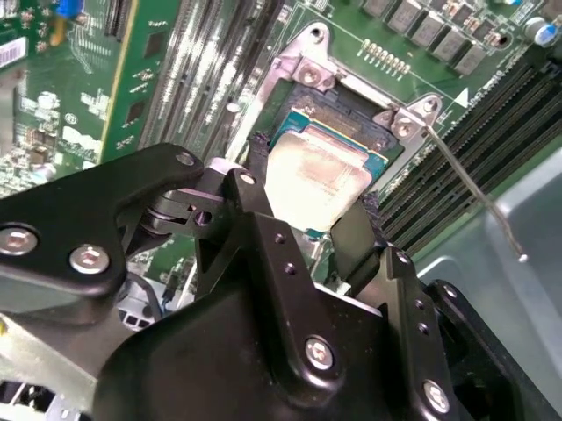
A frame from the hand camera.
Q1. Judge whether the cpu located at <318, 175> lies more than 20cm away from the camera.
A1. No.

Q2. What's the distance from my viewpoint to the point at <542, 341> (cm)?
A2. 13.1cm.

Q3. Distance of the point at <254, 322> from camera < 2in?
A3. No.

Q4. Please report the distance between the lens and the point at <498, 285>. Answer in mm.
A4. 156mm.

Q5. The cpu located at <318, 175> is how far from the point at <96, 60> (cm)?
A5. 10.5cm.

